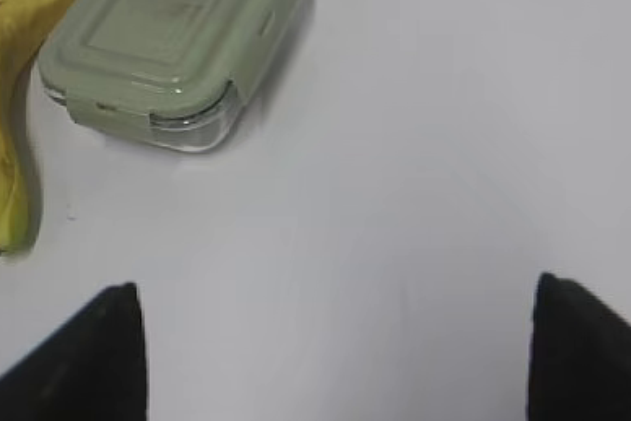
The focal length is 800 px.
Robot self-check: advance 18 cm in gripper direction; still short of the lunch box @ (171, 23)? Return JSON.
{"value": true}
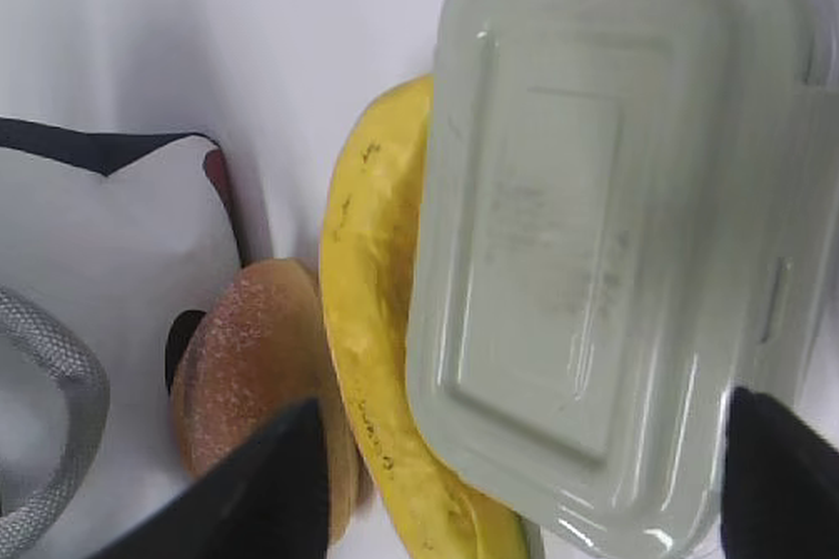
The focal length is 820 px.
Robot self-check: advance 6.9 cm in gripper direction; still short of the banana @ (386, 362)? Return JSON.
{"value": true}
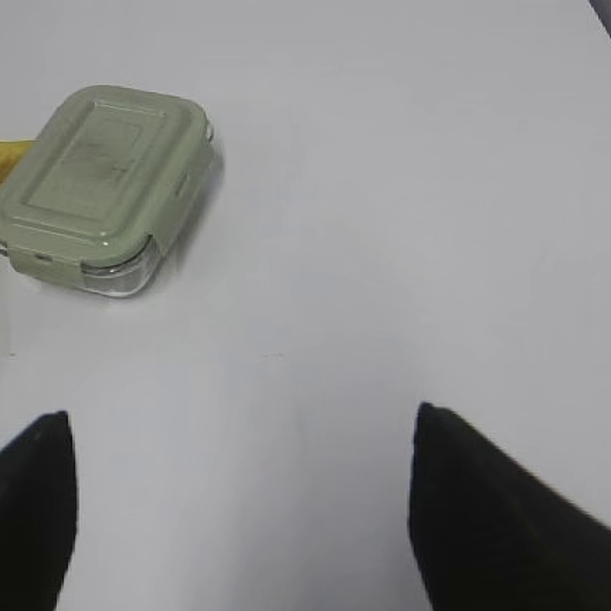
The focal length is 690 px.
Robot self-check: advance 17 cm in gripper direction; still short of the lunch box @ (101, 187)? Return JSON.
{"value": true}
